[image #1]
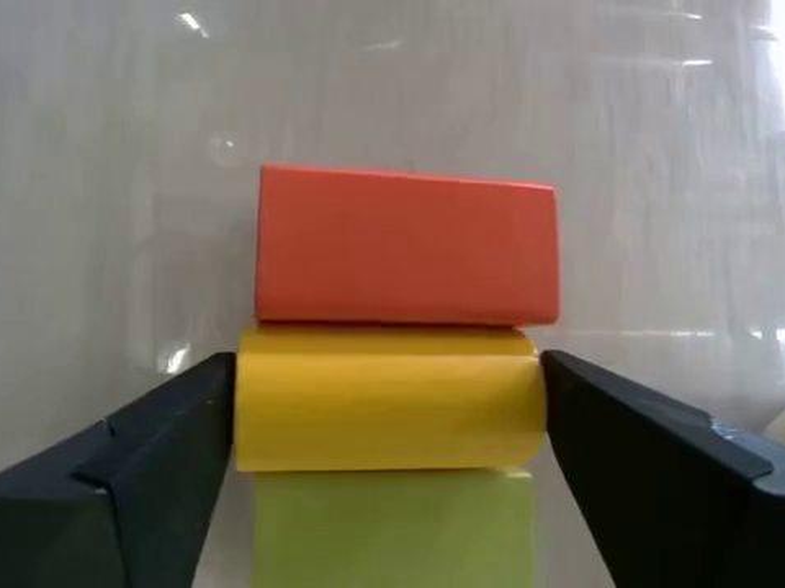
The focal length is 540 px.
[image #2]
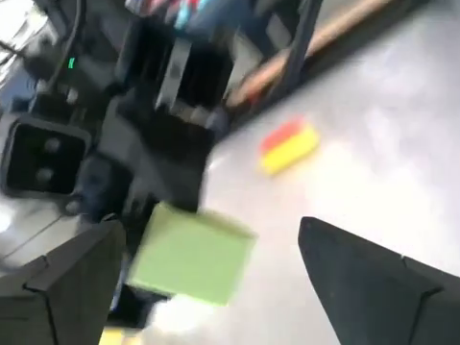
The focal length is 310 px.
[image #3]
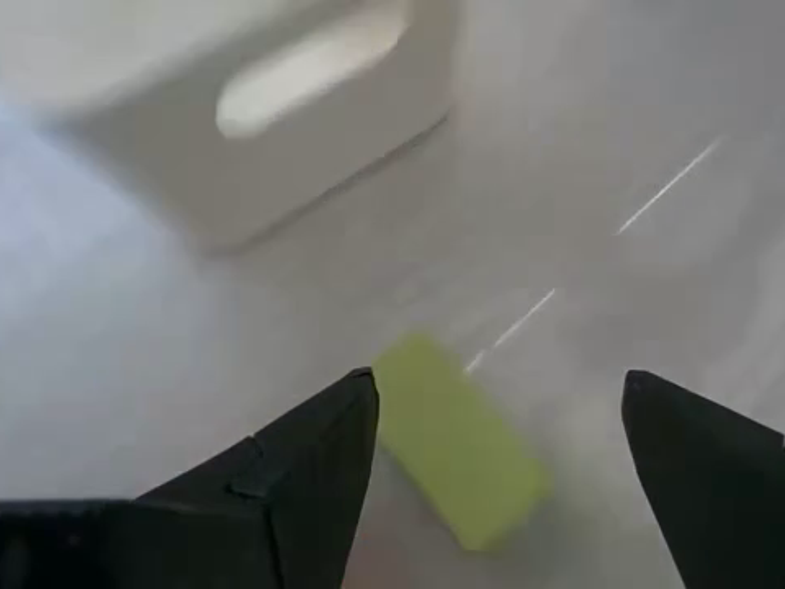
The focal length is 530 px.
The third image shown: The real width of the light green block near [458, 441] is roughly 3.1 cm.
